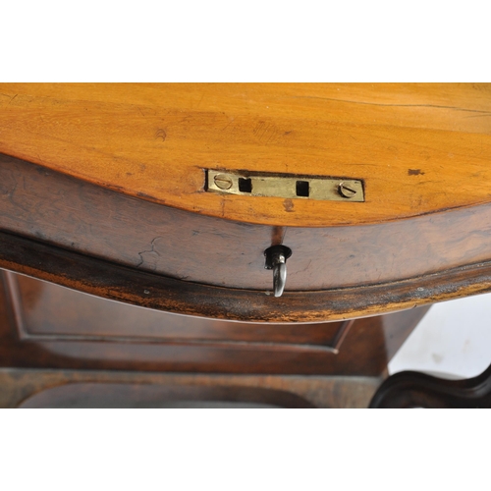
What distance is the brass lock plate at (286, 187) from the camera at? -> 432 millimetres
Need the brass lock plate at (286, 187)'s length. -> 77 millimetres
